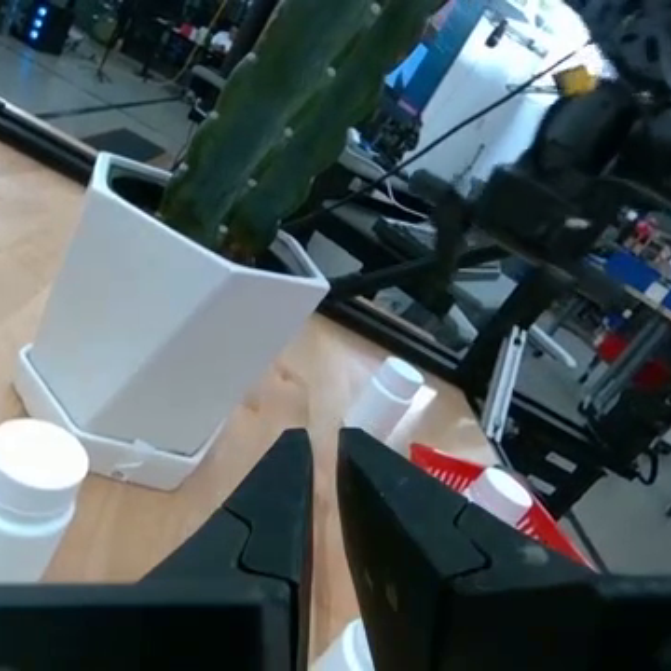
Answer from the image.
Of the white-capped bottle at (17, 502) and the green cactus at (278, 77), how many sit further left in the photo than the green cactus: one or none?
One
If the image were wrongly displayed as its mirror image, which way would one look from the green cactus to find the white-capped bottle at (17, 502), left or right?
Right
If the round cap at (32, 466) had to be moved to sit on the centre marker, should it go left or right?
Right
